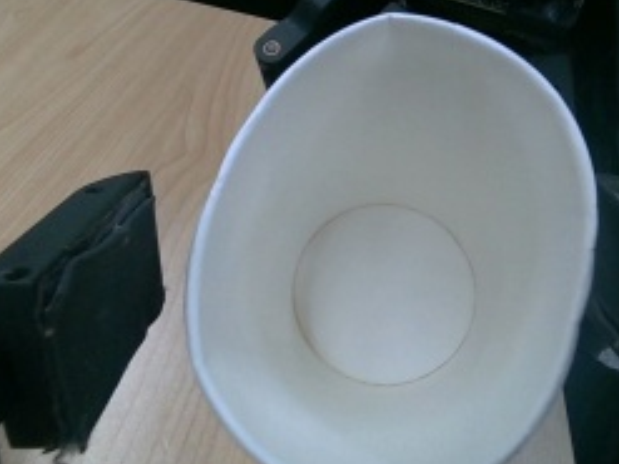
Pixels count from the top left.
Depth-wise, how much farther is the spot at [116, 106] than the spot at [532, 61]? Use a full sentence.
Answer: In this image, the spot at [116, 106] is behind the spot at [532, 61] by roughly 20.7 centimeters.
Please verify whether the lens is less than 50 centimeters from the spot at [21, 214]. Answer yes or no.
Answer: Yes
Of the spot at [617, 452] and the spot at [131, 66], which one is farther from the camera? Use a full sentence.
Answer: For the spot at [131, 66] versus the spot at [617, 452], the deeper object is the spot at [131, 66].
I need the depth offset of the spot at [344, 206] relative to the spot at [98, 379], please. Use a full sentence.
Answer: The distance from the camera to the spot at [344, 206] exceeds that to the spot at [98, 379] by 3.5 centimeters.
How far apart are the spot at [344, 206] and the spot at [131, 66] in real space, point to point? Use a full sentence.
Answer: The 3D distance between the spot at [344, 206] and the spot at [131, 66] comes to 31.5 centimeters.
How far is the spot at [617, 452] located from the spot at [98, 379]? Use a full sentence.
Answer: Taking depth into account, the spot at [617, 452] and the spot at [98, 379] are 32.2 centimeters apart.
